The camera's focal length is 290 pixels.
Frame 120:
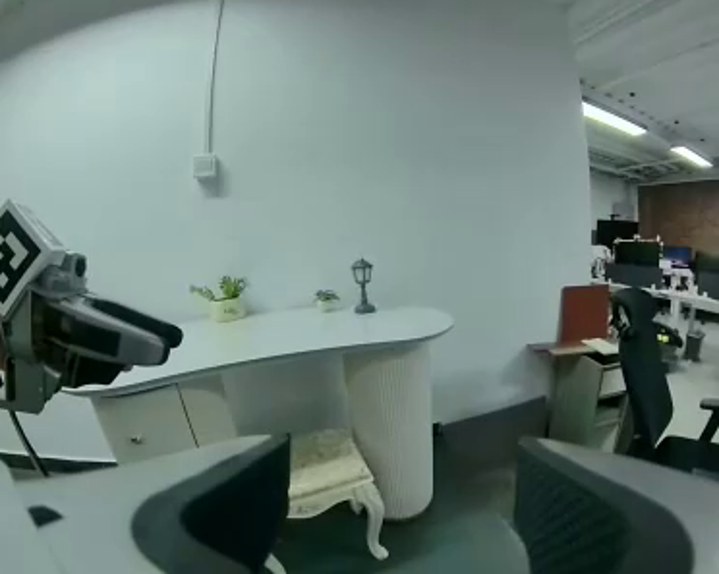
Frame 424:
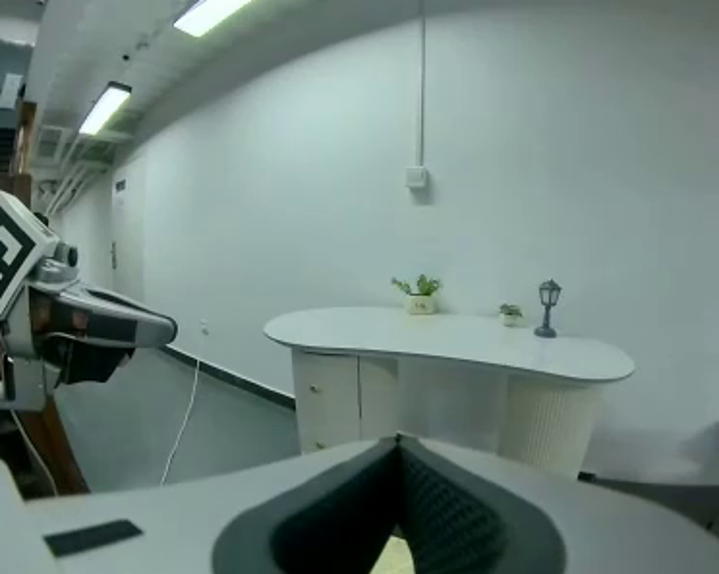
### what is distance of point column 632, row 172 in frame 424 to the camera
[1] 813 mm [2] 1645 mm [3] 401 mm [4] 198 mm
1

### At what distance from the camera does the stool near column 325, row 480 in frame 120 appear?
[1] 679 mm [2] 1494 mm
1

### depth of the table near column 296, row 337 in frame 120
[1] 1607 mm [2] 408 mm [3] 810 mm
3

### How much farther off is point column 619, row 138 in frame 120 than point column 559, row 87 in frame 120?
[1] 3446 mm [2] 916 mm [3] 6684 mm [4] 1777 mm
4

